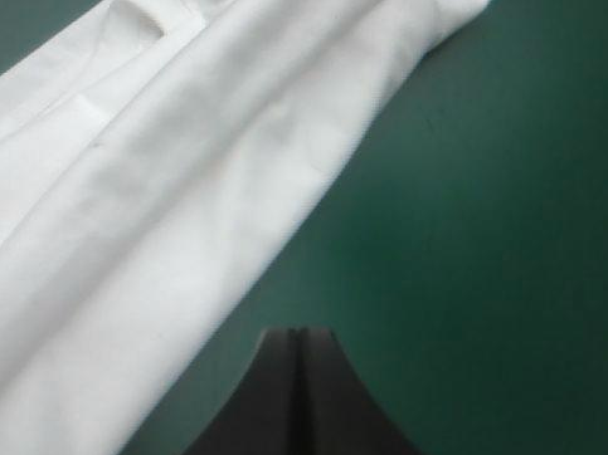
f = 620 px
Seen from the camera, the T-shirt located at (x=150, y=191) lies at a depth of 276 mm.
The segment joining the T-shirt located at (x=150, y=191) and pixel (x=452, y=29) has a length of 212 mm.
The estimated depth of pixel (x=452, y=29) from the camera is 374 mm.
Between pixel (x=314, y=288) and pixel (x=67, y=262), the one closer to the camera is pixel (x=67, y=262).
